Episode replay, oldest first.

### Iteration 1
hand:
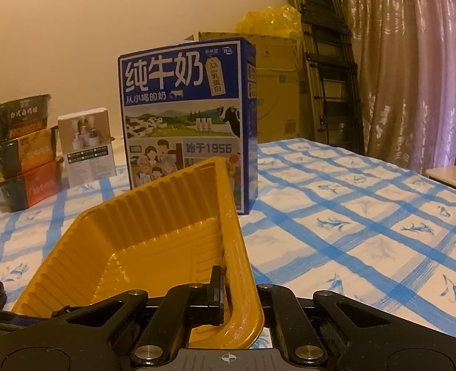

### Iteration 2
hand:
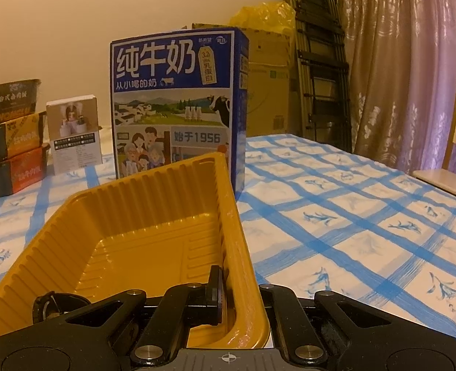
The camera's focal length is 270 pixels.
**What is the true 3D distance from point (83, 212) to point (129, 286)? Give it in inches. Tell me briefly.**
approx 5.8 inches

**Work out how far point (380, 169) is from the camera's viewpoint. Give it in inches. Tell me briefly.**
It's about 26.5 inches away.

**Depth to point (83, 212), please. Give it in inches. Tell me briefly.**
The depth is 12.4 inches.

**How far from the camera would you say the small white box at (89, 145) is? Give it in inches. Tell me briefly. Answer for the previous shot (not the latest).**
Somewhere near 24.3 inches.

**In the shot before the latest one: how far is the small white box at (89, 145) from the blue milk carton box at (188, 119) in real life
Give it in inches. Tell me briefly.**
About 13.7 inches apart.

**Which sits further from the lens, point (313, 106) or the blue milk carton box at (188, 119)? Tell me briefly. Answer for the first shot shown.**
I think point (313, 106).

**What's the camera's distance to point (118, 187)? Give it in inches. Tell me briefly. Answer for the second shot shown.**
12.6 inches.

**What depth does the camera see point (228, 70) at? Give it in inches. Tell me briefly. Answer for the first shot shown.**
About 14.8 inches.

